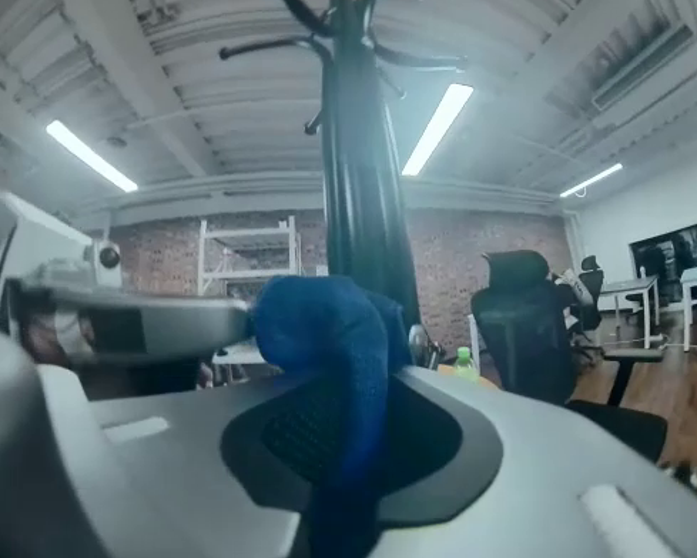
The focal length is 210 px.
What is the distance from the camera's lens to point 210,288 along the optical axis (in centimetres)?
256.2

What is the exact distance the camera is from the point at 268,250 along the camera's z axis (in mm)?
2717

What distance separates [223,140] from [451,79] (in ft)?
8.30

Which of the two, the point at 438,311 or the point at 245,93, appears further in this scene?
the point at 438,311

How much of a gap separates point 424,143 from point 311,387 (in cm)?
203.3

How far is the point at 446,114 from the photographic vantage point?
122.3 centimetres

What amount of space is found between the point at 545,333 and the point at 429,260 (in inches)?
94.12

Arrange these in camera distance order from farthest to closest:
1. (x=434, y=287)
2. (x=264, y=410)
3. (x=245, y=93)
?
1. (x=434, y=287)
2. (x=245, y=93)
3. (x=264, y=410)

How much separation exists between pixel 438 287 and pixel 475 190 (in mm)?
1592

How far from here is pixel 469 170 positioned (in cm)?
281.3

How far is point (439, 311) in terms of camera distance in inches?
113.64

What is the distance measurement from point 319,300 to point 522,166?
13.456 feet

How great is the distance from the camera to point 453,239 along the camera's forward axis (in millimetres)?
3020

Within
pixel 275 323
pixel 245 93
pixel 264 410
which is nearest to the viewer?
pixel 264 410

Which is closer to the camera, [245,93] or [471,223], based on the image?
[245,93]

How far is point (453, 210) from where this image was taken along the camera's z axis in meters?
3.08

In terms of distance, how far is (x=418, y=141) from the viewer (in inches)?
61.79

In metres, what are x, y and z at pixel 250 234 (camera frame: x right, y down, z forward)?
(-1.021, -0.440, 2.113)

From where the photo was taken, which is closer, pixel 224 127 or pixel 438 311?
pixel 224 127

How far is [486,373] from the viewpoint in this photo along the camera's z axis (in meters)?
2.25

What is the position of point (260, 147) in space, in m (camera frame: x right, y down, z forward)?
(-1.119, -1.579, 2.289)

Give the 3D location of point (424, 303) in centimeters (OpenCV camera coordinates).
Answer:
(104.0, 34.8, 287.0)

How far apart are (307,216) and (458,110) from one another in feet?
7.09
